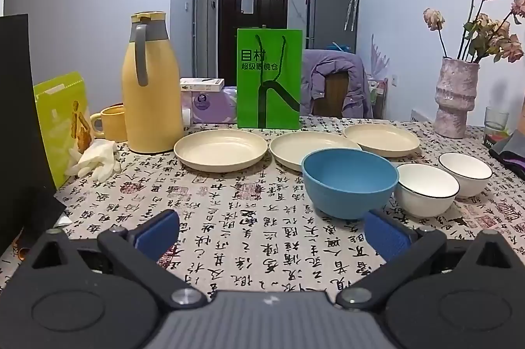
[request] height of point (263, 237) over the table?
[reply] Around 0.0cm.
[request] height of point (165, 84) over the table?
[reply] Around 15.7cm.
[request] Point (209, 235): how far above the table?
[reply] Around 0.0cm.
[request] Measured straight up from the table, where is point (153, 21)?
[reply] Around 29.9cm.
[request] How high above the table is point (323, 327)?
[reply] Around 21.1cm.
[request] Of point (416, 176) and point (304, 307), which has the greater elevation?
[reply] Point (304, 307).
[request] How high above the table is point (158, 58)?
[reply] Around 21.7cm.
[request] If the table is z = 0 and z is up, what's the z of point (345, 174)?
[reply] Around 3.6cm.
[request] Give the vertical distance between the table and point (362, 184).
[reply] Around 2.7cm.
